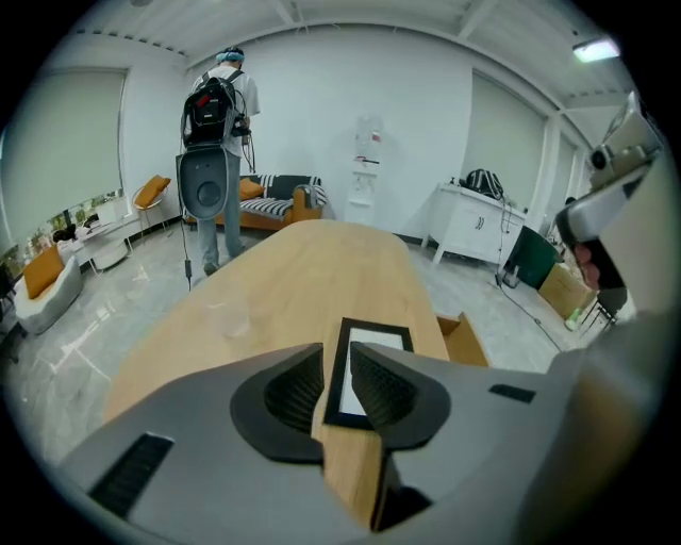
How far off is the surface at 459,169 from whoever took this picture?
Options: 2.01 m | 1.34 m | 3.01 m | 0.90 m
1.34 m

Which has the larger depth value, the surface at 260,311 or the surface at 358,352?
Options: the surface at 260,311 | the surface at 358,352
the surface at 260,311

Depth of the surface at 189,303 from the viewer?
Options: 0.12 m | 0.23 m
0.23 m

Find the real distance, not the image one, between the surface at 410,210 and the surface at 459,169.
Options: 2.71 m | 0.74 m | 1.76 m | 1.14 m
0.74 m

